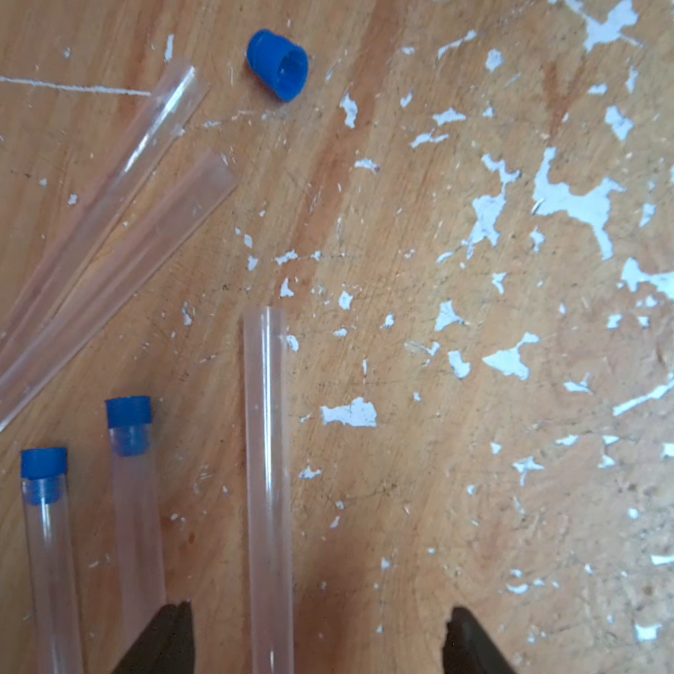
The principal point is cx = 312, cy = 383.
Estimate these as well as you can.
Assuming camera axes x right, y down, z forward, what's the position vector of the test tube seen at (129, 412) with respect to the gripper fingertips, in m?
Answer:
(-0.072, -0.038, 0.071)
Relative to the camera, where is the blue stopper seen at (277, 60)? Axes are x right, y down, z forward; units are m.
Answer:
(-0.016, -0.102, 0.157)
